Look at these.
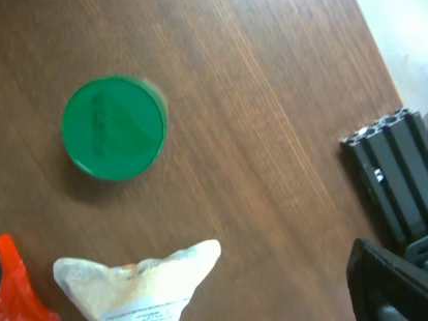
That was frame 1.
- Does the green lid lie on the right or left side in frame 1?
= left
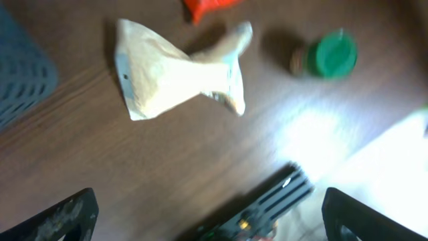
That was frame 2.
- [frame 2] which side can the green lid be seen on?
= right
